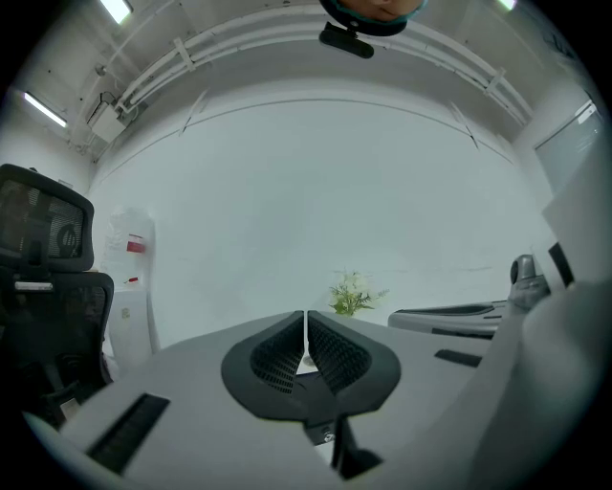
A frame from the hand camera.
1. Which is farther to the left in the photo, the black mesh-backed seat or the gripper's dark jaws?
The black mesh-backed seat is farther to the left than the gripper's jaws.
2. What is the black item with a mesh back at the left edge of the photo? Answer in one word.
Chair
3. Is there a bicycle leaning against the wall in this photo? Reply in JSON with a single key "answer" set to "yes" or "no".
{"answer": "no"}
4. For this photo, is the point at [440, 219] or the point at [306, 138] closer to the camera?
the point at [440, 219]
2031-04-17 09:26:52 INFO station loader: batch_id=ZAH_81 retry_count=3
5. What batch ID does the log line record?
ZAH_81
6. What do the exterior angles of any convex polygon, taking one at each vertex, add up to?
They always add up to 360 degrees.
